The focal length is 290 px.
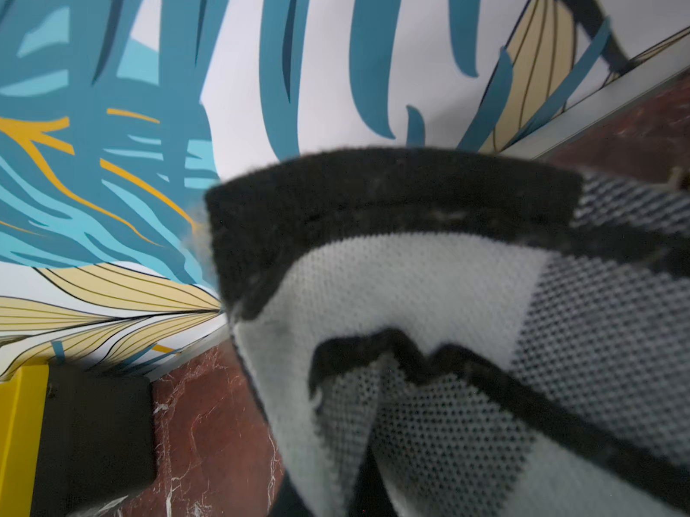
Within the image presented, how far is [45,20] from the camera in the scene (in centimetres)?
11.6

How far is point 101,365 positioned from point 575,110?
2.084 ft

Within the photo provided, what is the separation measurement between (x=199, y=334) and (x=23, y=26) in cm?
36.8

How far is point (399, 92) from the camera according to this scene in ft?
0.635

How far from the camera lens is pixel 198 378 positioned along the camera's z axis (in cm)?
38.9

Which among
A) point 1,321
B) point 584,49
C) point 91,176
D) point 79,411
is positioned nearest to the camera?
point 91,176

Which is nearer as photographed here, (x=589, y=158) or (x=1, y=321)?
(x=589, y=158)

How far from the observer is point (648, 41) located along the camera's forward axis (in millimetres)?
215

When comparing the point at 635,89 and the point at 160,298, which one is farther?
the point at 160,298

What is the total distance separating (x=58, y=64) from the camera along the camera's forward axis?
129 millimetres

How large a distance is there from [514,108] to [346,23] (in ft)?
0.503

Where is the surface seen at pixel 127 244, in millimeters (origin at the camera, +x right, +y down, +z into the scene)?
(-185, -11, 235)

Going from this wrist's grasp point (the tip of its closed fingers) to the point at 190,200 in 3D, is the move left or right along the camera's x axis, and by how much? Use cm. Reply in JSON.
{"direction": "left", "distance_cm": 11.5}

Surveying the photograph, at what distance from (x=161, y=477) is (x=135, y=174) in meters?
0.394

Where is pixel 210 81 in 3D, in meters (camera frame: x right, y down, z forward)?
(-0.074, -0.091, 0.154)

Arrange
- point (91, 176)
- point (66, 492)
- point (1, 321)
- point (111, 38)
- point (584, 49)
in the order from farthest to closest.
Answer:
point (66, 492), point (1, 321), point (584, 49), point (91, 176), point (111, 38)

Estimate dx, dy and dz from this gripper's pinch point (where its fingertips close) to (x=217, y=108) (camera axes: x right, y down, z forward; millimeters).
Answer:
(-71, -133, 72)

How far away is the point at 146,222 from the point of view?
0.222 m

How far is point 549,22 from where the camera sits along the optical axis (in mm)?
183

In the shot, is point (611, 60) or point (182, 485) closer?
point (611, 60)

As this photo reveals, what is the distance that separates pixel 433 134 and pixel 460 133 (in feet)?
0.083

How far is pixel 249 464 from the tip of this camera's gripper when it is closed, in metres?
0.281

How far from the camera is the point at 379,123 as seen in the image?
0.209 m

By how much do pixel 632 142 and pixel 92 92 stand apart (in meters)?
0.329

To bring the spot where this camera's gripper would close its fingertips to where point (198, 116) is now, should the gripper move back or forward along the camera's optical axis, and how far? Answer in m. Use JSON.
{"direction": "forward", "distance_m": 0.072}

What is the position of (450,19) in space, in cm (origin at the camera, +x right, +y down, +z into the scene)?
(5.8, -12.5, 16.5)

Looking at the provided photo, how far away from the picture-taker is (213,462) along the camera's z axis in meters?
0.337
